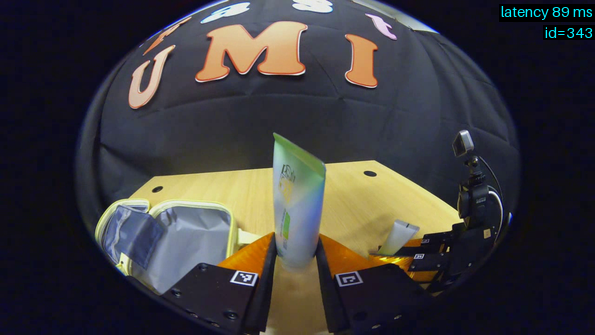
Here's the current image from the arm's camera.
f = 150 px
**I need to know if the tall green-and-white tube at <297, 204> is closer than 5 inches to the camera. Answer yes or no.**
yes

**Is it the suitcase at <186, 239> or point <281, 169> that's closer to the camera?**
Point <281, 169> is closest.

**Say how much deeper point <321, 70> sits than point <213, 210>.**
6.0 inches more distance.

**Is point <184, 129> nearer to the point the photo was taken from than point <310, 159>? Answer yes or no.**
no

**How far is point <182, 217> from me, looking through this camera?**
Estimated at 9.8 inches.

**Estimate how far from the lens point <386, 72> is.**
It's 15.8 inches away.

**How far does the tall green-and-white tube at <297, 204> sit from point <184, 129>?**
I get 22.8 inches.

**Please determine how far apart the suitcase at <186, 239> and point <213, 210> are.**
The distance is about 4.7 inches.

